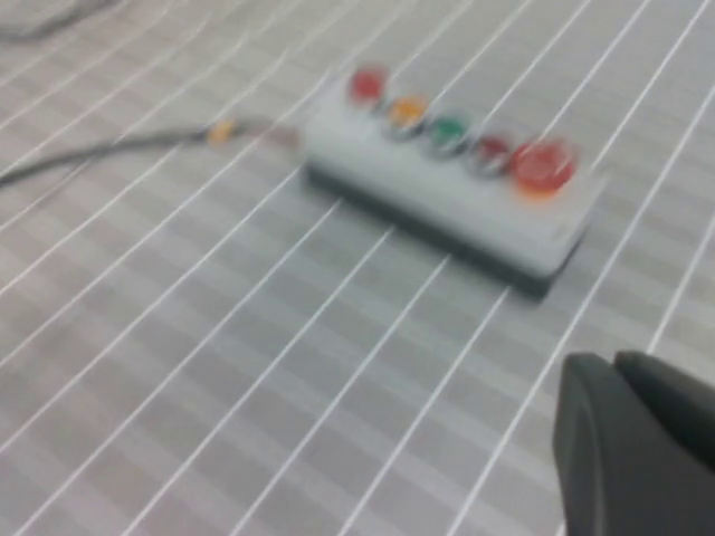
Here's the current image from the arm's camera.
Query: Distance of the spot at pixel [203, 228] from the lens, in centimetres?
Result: It's about 50.0 cm away.
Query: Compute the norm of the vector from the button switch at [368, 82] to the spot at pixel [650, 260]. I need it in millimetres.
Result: About 232 mm.
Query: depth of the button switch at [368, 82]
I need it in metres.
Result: The button switch at [368, 82] sits about 0.466 m away.
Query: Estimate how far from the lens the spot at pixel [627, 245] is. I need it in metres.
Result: About 0.482 m from the camera.
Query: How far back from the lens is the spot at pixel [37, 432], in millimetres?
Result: Estimated at 404 mm.
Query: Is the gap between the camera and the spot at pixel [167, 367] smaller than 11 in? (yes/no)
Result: No.
